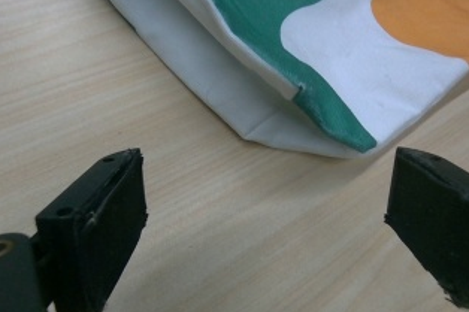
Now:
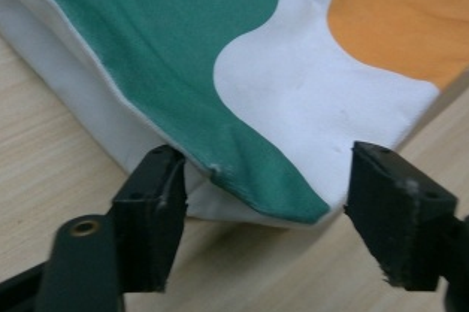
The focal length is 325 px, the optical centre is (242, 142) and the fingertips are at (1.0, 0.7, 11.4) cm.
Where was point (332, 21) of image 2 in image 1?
[375, 7]
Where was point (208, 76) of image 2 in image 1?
[276, 35]
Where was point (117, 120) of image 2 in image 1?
[201, 61]
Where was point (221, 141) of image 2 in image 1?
[301, 72]
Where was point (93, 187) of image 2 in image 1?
[177, 114]
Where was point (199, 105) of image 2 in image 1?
[277, 49]
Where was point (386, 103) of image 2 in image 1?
[423, 72]
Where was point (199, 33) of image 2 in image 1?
[268, 1]
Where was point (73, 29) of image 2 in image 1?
out of view
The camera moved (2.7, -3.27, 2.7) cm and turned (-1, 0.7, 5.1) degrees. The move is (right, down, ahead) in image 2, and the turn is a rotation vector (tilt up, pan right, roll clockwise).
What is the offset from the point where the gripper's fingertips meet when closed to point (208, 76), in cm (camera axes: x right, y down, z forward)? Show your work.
Match in image 1: (276, 35)
Lens distortion: small
With the camera's turn undone = (276, 35) rotated by (1, -0.7, -5.1) degrees = (262, 26)
Shift in x = 262 - 208 = 54 px
Pixels from centre = 262 - 242 = 20 px
Depth = (focal length * move right - pixels from centre * move ahead) / shift = (325 * 2.7 - 20 * 2.7) / 54 = (877.5 - 54) / 54 = 823.5 / 54 = 15.2 cm
Right of the camera = (x - centre x) * depth / focal length = (208 - 242) * 15.2 / 325 = -1.6 cm
Down from the camera = (y - centre y) * depth / focal length = (76 - 142) * 15.2 / 325 = -3.1 cm
From the fingertips = (right, down, depth) - fingertips = (-1.6, -3.1, 15.2) - (1.0, 0.7, 11.4) = (-2.6, -3.8, 3.8) cm
Between the fingers? no
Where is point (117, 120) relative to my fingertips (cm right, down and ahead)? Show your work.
Match in image 1: (201, 61)
Lens distortion: small
With the camera's turn undone = (201, 61) rotated by (1, -0.7, -5.1) degrees = (189, 59)
Shift in x = 189 - 117 = 72 px
Pixels from centre = 189 - 242 = -53 px
Depth = (focal length * move right - pixels from centre * move ahead) / shift = (325 * 2.7 - (-53) * 2.7) / 72 = (877.5 - (-143.1)) / 72 = 1020.6 / 72 = 14.2 cm
Right of the camera = (x - centre x) * depth / focal length = (117 - 242) * 14.2 / 325 = -5.5 cm
Down from the camera = (y - centre y) * depth / focal length = (120 - 142) * 14.2 / 325 = -1.0 cm
From the fingertips = (right, down, depth) - fingertips = (-5.5, -1.0, 14.2) - (1.0, 0.7, 11.4) = (-6.5, -1.7, 2.8) cm
Between the fingers? no
